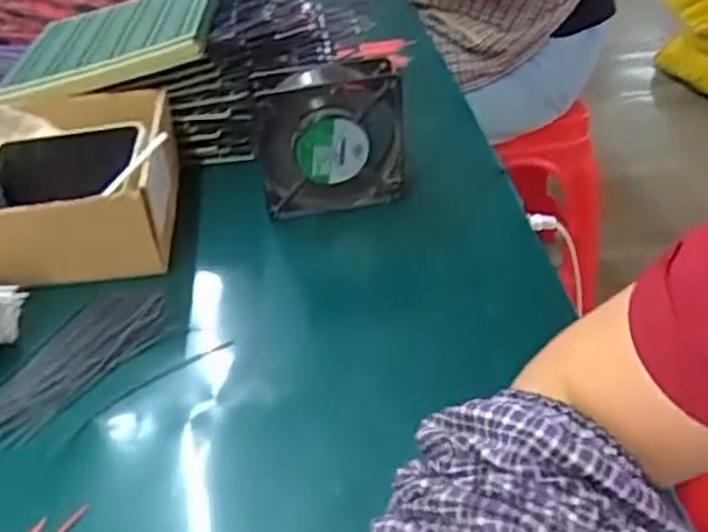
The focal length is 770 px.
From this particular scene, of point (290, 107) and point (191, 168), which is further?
point (191, 168)

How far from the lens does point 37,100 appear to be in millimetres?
678

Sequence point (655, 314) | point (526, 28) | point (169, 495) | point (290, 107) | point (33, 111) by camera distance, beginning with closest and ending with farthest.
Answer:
1. point (655, 314)
2. point (169, 495)
3. point (290, 107)
4. point (33, 111)
5. point (526, 28)

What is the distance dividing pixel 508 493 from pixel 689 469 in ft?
0.28

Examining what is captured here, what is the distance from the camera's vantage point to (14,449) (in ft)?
1.59

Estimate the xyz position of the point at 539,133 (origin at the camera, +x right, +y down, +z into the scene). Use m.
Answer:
(0.320, -0.230, 1.335)

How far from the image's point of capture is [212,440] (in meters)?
0.47

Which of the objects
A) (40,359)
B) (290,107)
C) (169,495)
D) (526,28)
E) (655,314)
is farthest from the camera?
(526,28)

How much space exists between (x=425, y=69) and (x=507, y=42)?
1.068 feet

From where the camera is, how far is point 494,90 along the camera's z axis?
1.20 m

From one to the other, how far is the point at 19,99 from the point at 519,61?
76.7 cm

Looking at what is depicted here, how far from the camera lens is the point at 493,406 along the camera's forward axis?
0.33 metres

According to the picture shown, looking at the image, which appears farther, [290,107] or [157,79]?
[157,79]

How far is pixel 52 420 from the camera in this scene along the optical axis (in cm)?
49.9

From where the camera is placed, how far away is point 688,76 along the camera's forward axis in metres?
2.39

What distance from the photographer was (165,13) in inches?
30.26

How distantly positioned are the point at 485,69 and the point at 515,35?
0.07m

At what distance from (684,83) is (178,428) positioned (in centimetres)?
229.1

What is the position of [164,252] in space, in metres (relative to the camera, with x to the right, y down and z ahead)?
(-0.148, -0.011, 0.599)

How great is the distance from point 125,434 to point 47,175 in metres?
0.30

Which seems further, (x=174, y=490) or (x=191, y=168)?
(x=191, y=168)

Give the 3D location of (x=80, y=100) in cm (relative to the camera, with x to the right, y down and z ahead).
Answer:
(-24.7, -14.9, 68.4)

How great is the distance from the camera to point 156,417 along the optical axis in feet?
1.62
